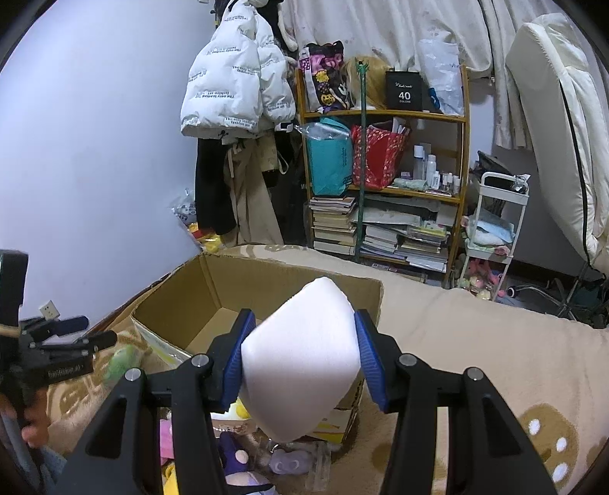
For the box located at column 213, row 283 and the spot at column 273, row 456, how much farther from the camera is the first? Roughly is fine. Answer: Roughly 17 centimetres farther from the camera.
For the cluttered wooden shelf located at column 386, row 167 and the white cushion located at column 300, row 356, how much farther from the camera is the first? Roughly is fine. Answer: Roughly 78 centimetres farther from the camera.
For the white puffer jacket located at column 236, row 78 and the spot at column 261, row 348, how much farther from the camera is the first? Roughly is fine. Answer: Roughly 56 centimetres farther from the camera.
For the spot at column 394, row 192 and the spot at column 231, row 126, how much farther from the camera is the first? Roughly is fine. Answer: Roughly 20 centimetres farther from the camera.
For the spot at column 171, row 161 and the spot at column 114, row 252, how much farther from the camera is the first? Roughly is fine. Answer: Roughly 15 centimetres farther from the camera.
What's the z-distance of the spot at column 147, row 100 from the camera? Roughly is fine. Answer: The spot at column 147, row 100 sits about 81 centimetres away.
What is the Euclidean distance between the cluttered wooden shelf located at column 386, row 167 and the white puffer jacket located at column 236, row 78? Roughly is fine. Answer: Looks like 66 centimetres.
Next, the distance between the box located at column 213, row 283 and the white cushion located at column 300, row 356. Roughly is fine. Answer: About 28 centimetres, straight-line.
